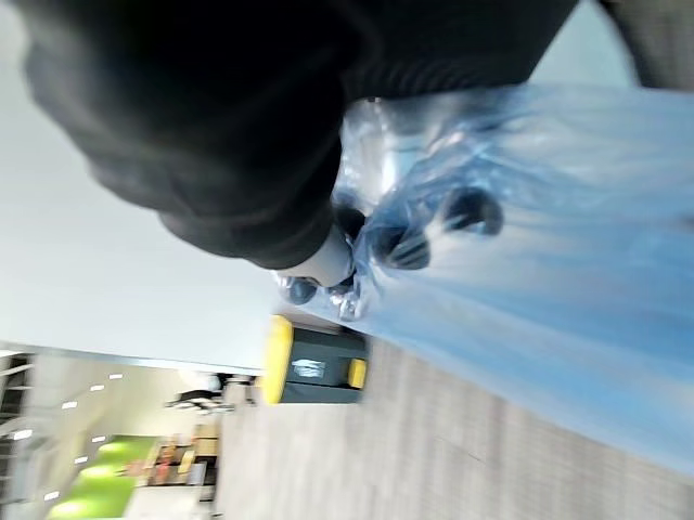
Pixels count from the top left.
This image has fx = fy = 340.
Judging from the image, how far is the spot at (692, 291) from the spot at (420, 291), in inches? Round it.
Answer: 3 in
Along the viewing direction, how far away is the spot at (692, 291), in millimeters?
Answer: 97 mm
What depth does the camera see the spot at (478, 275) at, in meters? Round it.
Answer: 0.11 m
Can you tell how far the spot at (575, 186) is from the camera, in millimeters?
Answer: 108 mm
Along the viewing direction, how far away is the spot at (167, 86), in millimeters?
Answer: 40 mm
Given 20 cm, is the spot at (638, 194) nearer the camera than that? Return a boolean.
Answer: True
